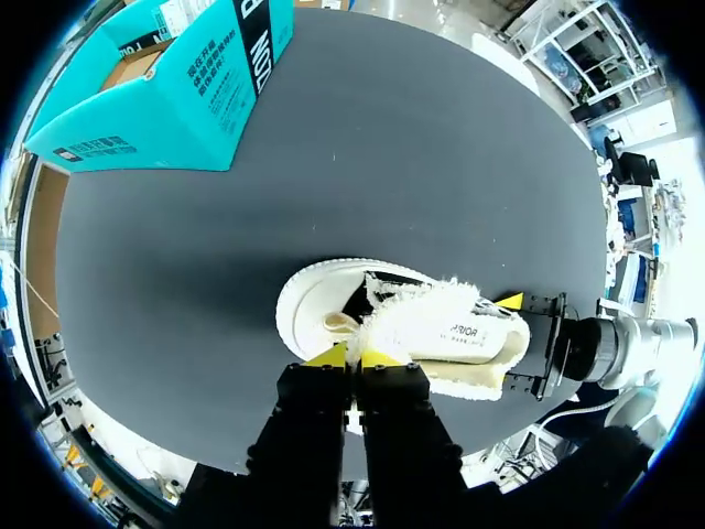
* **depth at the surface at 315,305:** 18.4 cm
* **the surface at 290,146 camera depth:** 20.2 cm
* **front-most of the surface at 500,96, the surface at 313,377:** The surface at 313,377
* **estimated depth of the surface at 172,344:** 17.3 cm
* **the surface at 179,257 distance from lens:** 17.9 cm
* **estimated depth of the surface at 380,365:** 9.1 cm
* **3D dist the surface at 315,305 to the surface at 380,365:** 10.3 cm
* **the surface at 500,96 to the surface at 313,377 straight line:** 45.1 cm
